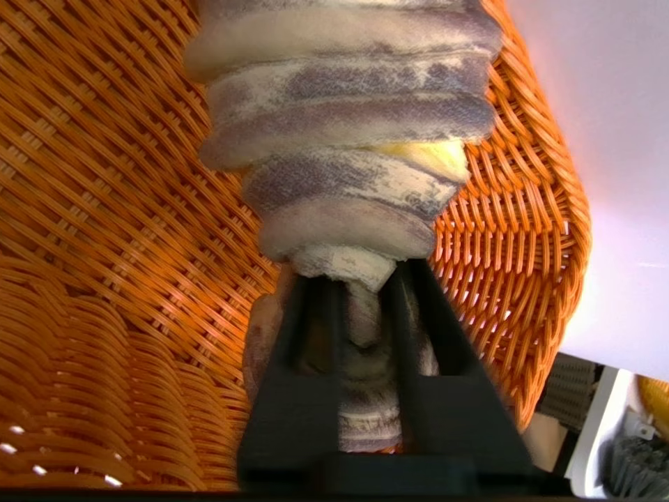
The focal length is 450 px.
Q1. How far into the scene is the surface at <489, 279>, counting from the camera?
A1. 23.1 centimetres

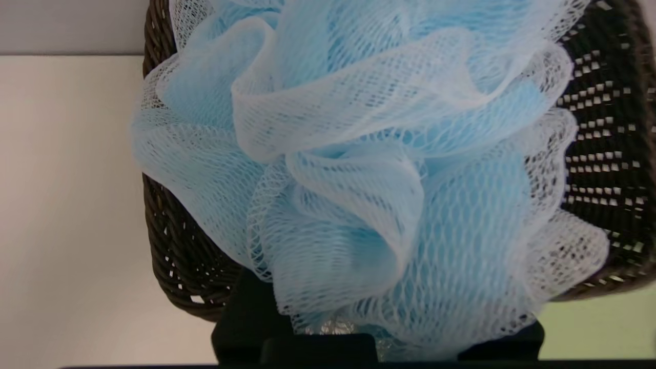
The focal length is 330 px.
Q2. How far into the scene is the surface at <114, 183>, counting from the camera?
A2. 27.3 centimetres

